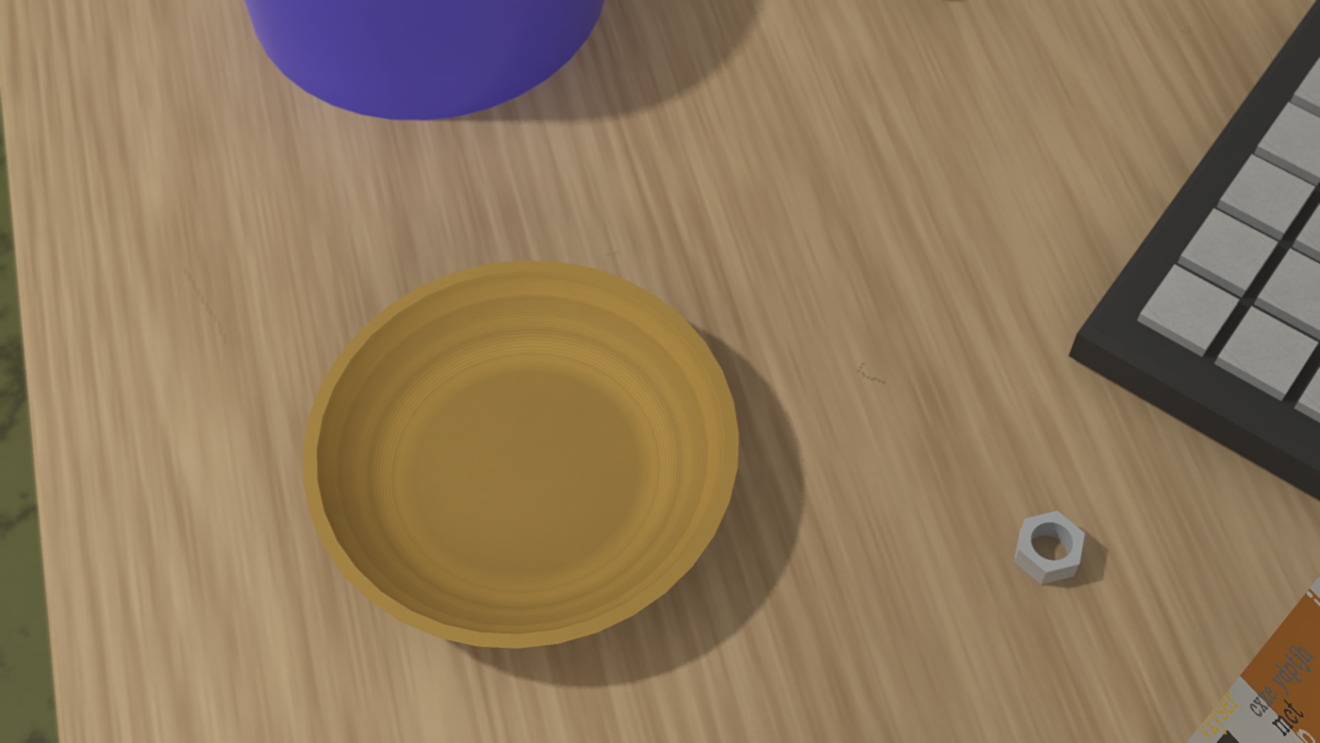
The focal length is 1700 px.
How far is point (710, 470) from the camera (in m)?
0.364
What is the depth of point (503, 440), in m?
0.379
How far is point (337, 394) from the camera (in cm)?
37.2
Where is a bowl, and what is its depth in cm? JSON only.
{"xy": [520, 454], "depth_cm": 37.7}
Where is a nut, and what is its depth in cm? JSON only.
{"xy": [1057, 531], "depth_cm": 36.6}
